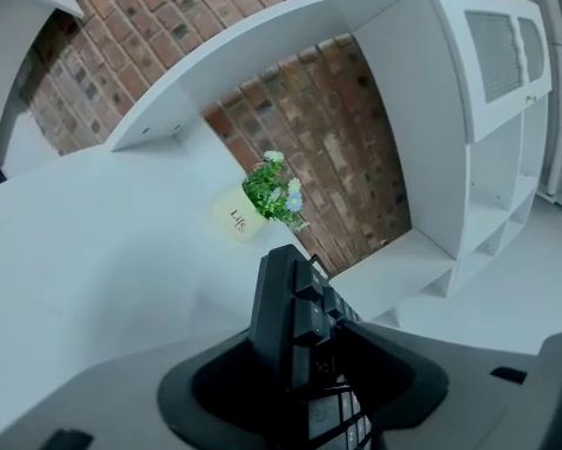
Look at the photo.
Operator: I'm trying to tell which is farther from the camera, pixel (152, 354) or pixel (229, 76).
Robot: Pixel (229, 76)
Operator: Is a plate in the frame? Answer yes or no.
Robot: No
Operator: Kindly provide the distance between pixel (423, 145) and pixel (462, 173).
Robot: 12 cm
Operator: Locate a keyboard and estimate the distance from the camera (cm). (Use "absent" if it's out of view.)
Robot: (290, 322), 8 cm
